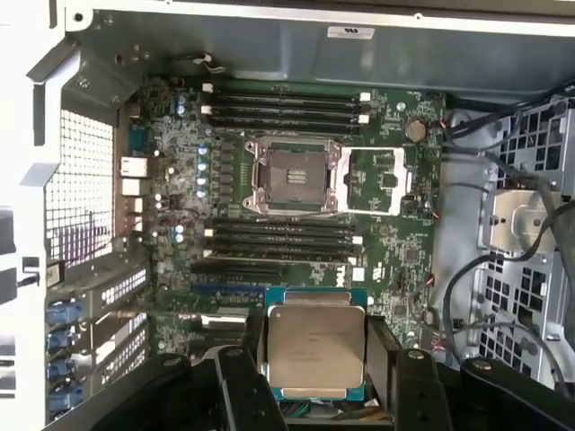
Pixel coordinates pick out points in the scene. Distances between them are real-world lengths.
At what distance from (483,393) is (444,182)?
30.5 cm

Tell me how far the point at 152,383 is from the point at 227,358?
0.02 meters

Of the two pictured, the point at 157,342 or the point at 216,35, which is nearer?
the point at 216,35

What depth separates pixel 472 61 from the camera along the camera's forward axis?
0.26 meters

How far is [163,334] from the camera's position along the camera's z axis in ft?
1.20

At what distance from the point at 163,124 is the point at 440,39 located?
251 mm

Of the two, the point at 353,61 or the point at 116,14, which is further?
the point at 353,61

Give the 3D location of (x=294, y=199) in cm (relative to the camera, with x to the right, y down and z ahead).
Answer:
(0.6, -2.0, 35.2)

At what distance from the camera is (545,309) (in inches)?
11.28

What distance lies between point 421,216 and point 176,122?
26.1 centimetres

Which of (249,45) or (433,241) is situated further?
(433,241)

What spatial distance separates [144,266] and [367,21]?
0.931ft

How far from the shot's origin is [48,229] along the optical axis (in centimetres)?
21.3

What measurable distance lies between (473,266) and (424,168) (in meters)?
0.11

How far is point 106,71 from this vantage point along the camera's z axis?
0.24 m

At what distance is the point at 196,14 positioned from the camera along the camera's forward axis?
0.641ft

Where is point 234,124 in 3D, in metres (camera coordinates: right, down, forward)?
(-0.052, -0.092, 0.343)

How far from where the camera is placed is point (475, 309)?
0.39 m

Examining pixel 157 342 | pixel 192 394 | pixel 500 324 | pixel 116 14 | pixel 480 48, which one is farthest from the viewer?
pixel 157 342

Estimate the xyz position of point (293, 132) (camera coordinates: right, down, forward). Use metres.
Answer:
(0.005, -0.086, 0.348)

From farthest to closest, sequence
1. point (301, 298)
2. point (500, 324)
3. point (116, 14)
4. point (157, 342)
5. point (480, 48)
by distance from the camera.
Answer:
point (157, 342)
point (500, 324)
point (480, 48)
point (116, 14)
point (301, 298)

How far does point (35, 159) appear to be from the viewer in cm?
21.2

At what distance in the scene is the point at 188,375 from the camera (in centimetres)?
10.2
